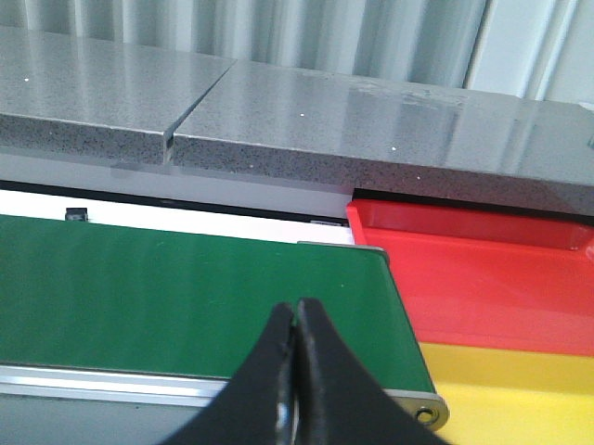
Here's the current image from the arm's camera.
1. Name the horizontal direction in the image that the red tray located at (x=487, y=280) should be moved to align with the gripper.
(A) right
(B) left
(B)
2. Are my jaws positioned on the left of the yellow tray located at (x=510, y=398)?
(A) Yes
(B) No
(A)
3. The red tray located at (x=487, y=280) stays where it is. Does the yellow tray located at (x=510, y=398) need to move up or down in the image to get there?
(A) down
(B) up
(B)
